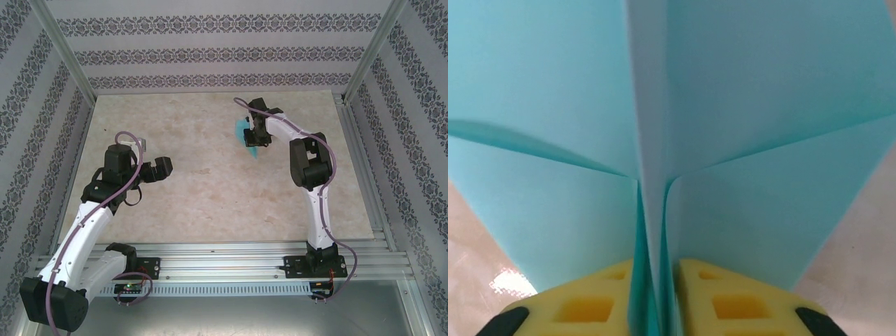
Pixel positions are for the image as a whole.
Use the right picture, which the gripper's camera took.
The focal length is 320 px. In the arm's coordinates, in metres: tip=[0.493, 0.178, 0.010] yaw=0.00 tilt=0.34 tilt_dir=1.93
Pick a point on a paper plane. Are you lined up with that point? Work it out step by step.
Paper plane: at (751, 75)
Where the gripper would land: (664, 273)
Error right in the image ≈ 0.024 m
Error up in the image ≈ 0.056 m
Image right, in the arm's axes = (cos(yaw), sin(yaw)) = (cos(0.00), sin(0.00)) = (1.000, 0.000)
Image up, in the arm's axes = (-sin(yaw), cos(yaw)) = (0.000, 1.000)
Move = error right · image right + error up · image up = 0.024 · (1.000, 0.000) + 0.056 · (0.000, 1.000) = (0.024, 0.056) m
New position = tip + move = (0.493, 0.178) + (0.024, 0.056) = (0.517, 0.234) m
Distance to move = √(0.024² + 0.056²) = 0.061 m
Lined up (within 0.02 m)? 0.061 ≥ 0.02, so no
